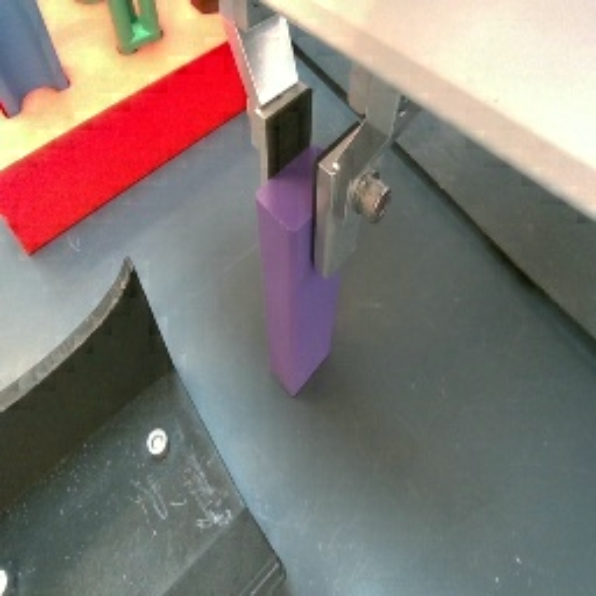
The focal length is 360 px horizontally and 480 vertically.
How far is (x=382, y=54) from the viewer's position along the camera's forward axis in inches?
2.80

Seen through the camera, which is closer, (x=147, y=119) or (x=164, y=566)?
(x=164, y=566)

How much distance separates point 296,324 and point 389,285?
3.62 inches

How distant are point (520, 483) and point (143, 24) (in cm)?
32.0

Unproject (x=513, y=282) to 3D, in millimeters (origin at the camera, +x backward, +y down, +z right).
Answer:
(-243, -8, 150)

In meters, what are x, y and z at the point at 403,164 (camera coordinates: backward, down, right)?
(-0.288, -0.080, 0.090)

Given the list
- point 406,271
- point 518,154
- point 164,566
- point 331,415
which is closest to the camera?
point 518,154

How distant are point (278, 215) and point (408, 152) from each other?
187mm

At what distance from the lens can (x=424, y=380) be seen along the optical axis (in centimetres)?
21.2

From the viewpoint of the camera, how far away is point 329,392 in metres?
0.207

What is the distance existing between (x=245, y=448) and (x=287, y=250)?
0.308ft

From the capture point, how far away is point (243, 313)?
227 mm

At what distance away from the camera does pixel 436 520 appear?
18.1cm

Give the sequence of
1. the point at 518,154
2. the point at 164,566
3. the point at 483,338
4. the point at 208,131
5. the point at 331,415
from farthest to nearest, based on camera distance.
the point at 208,131
the point at 483,338
the point at 331,415
the point at 164,566
the point at 518,154

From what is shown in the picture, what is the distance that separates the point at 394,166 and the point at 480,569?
0.210m

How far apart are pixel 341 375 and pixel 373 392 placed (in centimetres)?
2.0

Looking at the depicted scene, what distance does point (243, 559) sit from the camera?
0.149 meters

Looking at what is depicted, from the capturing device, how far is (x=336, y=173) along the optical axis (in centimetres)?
11.3

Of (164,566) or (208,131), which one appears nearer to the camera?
(164,566)

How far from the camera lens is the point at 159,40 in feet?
0.858

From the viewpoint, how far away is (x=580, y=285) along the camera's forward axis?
0.723 feet

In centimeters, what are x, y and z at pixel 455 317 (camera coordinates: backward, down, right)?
(-23.0, 0.9, 10.4)

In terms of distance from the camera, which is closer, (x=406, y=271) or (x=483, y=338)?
(x=483, y=338)
